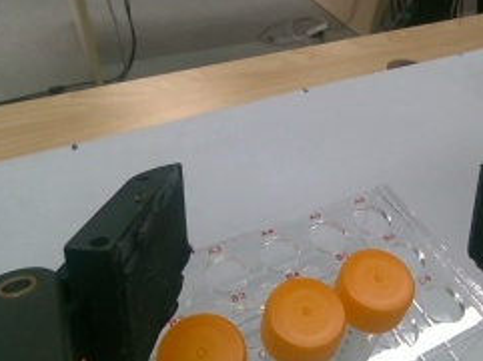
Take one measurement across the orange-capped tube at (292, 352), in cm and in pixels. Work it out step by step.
True size ≈ 1.6 cm
Endpoints: (267, 351), (331, 355)
Apparent size = √((331 - 267)² + (355 - 351)²) = 64 px
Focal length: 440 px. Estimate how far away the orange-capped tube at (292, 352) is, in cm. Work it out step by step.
Distance from the camera = focal length · true size / apparent size = 440 · 1.6 / 64 = 11.0 cm
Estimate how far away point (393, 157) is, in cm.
34.4
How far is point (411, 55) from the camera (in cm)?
51.0
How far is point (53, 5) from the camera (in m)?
1.980
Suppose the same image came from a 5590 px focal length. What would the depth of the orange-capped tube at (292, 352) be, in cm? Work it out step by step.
Distance from the camera = focal length · true size / apparent size = 5590 · 1.6 / 64 = 139.8 cm
